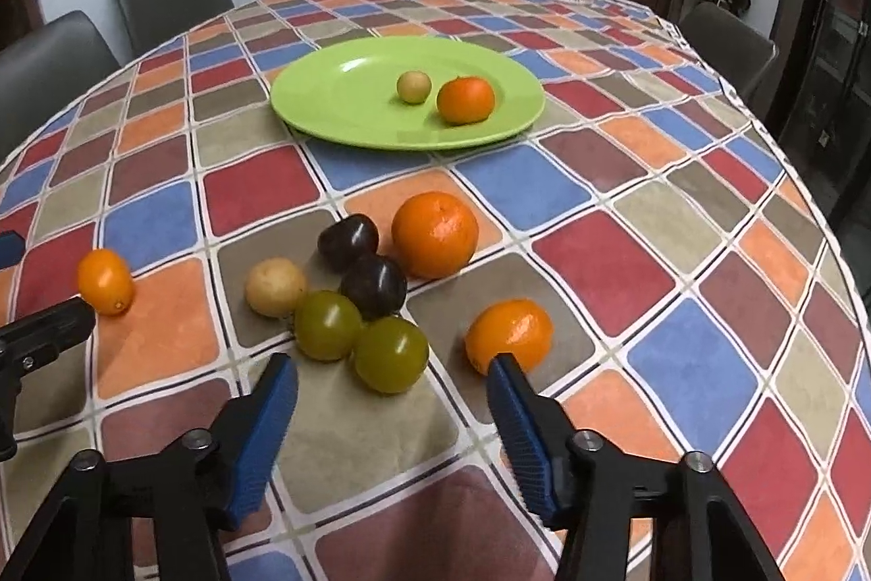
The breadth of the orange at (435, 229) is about 39 millimeters.
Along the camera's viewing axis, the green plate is 319 millimeters out.
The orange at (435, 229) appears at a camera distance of 174 millimeters.
